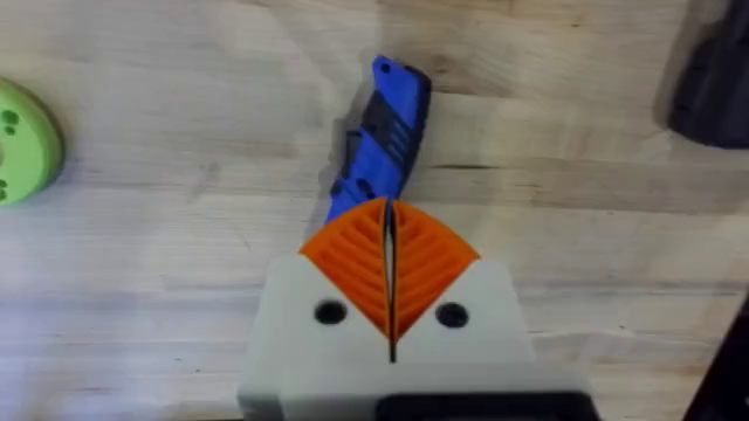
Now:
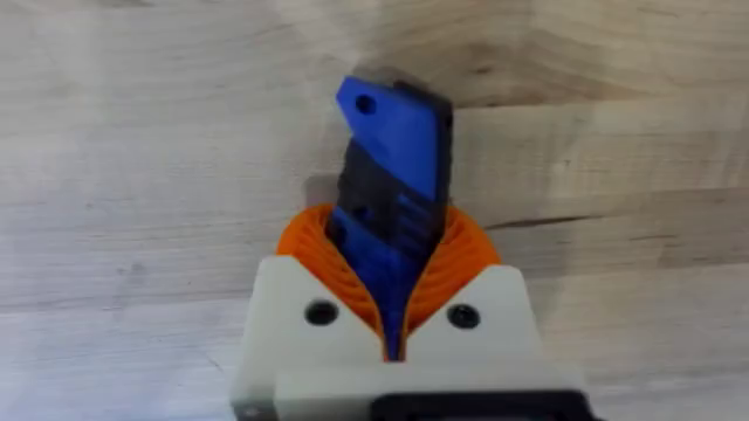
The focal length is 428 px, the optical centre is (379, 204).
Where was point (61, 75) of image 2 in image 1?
[198, 36]
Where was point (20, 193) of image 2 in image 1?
[150, 106]
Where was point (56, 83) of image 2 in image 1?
[194, 41]
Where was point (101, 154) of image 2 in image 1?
[209, 88]
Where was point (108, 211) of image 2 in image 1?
[204, 125]
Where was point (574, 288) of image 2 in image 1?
[481, 213]
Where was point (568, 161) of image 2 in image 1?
[483, 131]
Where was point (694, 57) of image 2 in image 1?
[553, 81]
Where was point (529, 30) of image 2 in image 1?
[468, 53]
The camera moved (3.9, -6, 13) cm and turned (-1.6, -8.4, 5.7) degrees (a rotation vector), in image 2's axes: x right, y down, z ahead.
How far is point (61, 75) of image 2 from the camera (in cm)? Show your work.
Same point in image 1: (198, 36)
Lens distortion: small
Without the rotation = (198, 36) rotated by (1.6, 8.4, -5.7) degrees = (251, 46)
Parallax in x = 251 − 61 = 190 px
Pixels from centre = 251 − 379 = -128 px
Depth = (focal length × move right − pixels from centre × move ahead) / parallax = (428 × 3.9 − (-128) × 13) / 190 = (1669.2 − (-1664)) / 190 = 3333.2 / 190 = 17.5 cm
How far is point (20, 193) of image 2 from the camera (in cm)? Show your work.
Same point in image 1: (150, 106)
Lens distortion: small
Without the rotation = (150, 106) rotated by (1.6, 8.4, -5.7) degrees = (216, 119)
Parallax in x = 216 − 20 = 196 px
Pixels from centre = 216 − 379 = -163 px
Depth = (focal length × move right − pixels from centre × move ahead) / parallax = (428 × 3.9 − (-163) × 13) / 196 = (1669.2 − (-2119)) / 196 = 3788.2 / 196 = 19.3 cm
